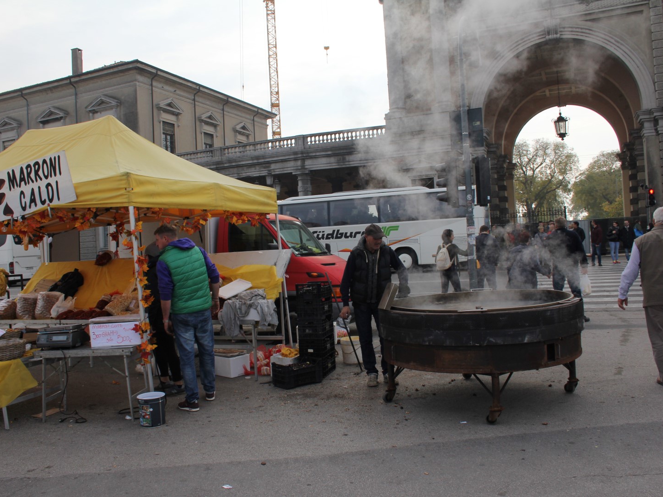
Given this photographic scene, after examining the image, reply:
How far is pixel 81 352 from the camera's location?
5.24 metres

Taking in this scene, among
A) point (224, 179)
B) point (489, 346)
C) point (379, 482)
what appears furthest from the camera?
point (224, 179)

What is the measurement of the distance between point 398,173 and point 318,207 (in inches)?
196

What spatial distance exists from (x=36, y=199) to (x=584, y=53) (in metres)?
25.3

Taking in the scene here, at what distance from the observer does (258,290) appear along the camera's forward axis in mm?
7219

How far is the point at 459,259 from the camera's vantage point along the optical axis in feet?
67.3

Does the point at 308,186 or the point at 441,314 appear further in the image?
the point at 308,186

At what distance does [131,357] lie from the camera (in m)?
8.08

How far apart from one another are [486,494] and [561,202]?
80.2 metres

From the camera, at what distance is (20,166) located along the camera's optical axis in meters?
6.15

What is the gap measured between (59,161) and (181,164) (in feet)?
5.22

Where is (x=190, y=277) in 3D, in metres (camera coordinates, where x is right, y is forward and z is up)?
(-1.42, 5.39, -0.29)

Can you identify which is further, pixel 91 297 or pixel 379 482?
pixel 91 297

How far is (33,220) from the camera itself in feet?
21.0

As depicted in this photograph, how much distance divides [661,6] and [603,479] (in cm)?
2485

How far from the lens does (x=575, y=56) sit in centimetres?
2542

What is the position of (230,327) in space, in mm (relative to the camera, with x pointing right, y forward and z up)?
(-1245, 6623, -978)

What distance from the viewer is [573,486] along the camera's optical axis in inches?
135

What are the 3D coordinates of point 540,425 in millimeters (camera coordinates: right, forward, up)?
(1762, 4557, -1494)

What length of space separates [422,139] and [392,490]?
20.2 meters

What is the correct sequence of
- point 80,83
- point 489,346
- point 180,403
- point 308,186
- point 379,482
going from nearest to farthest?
point 379,482 < point 489,346 < point 180,403 < point 308,186 < point 80,83

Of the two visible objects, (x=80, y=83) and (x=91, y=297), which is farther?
(x=80, y=83)

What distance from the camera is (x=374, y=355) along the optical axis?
6.17 m
